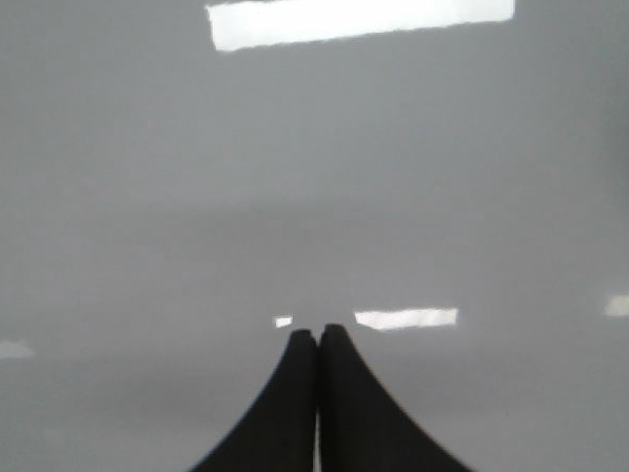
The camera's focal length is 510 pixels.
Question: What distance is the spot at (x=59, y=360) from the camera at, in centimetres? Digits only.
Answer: 24.3

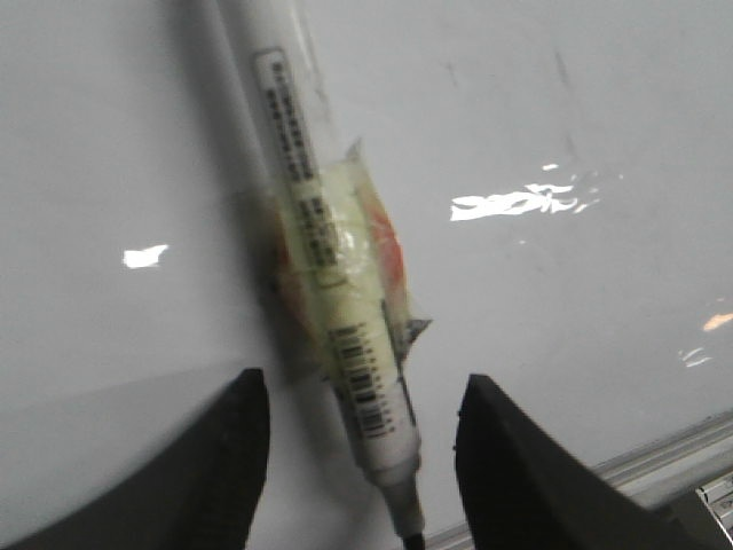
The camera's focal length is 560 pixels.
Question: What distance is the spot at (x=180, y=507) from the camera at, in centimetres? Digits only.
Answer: 6.7

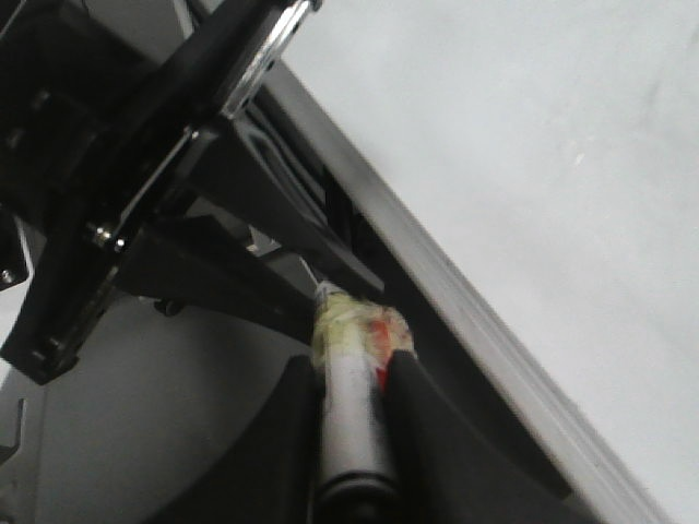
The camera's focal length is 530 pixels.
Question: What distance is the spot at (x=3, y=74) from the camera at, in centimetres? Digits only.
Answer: 14.3

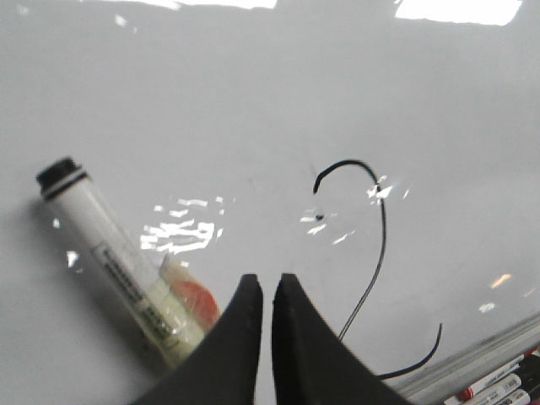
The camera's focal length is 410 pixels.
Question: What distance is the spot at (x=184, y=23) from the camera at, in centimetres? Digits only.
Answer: 18.2

